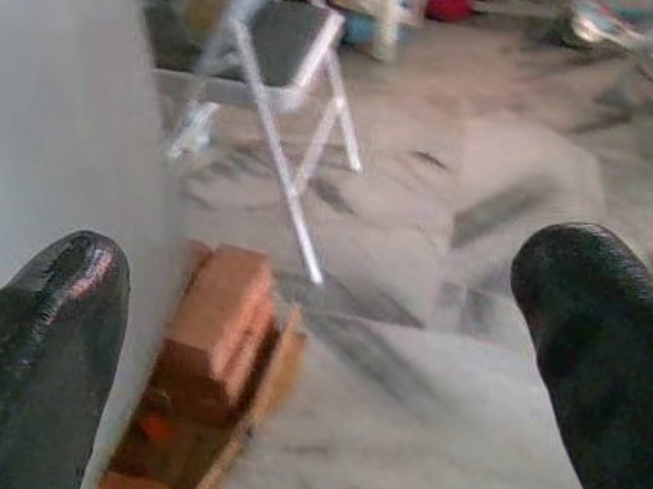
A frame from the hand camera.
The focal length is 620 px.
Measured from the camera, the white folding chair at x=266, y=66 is 98.3 centimetres away.
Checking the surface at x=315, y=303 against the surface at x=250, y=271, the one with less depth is the surface at x=250, y=271.
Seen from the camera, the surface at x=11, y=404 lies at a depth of 6.0 centimetres.
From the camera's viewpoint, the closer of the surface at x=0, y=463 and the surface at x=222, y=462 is the surface at x=0, y=463.
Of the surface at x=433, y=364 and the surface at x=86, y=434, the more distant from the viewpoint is the surface at x=433, y=364.
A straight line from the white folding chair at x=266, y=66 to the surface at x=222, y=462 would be 60.4 centimetres long.
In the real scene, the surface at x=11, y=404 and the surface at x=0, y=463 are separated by 0.6 centimetres, point to point.
